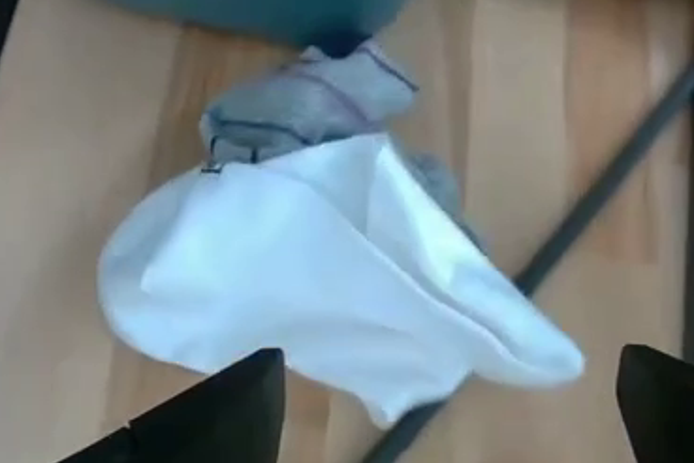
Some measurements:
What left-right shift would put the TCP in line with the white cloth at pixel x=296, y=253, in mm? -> left: 47 millimeters
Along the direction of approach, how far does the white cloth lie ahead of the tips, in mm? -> approximately 89 millimeters
